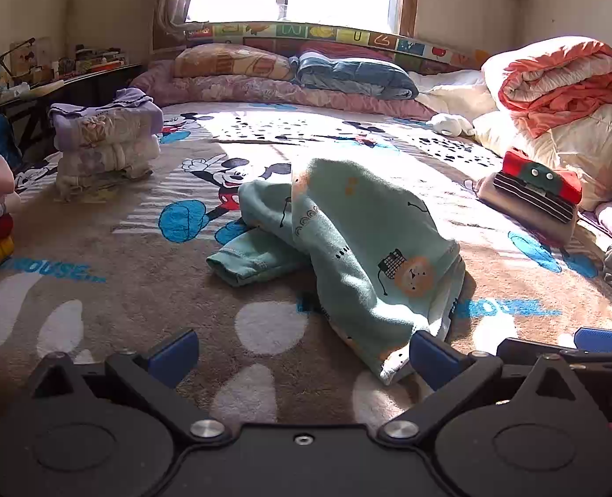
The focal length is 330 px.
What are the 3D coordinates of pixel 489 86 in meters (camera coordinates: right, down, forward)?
(0.750, -0.668, 1.069)

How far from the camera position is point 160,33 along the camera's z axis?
4.851 ft

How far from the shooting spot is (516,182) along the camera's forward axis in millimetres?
567

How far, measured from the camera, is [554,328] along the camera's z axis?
32.7 centimetres

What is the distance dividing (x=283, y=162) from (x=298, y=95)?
77.4 cm

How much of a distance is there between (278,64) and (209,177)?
104.5cm

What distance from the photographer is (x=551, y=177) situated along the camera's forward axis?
0.503m

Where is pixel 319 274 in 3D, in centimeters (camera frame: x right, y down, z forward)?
(1.4, 2.5, 32.1)

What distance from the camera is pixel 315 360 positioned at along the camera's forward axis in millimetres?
289

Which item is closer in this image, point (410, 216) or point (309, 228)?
point (309, 228)

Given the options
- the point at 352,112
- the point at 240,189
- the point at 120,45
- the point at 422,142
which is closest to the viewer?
the point at 240,189

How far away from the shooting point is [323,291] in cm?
32.1

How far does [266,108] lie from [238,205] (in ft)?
2.756

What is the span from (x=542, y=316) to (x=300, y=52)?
1.671 m

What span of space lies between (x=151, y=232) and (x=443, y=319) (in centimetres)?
39.2

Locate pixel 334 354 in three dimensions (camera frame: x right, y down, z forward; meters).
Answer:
(0.027, 0.099, 0.297)

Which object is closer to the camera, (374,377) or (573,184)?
(374,377)

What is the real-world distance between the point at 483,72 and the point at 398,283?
1376 mm

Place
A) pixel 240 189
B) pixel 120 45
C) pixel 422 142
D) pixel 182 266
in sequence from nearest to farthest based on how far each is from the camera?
pixel 182 266 → pixel 240 189 → pixel 422 142 → pixel 120 45

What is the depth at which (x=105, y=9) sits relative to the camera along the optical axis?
135.4 cm

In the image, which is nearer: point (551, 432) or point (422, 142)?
point (551, 432)

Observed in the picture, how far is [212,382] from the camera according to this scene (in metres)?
0.256

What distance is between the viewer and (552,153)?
751mm
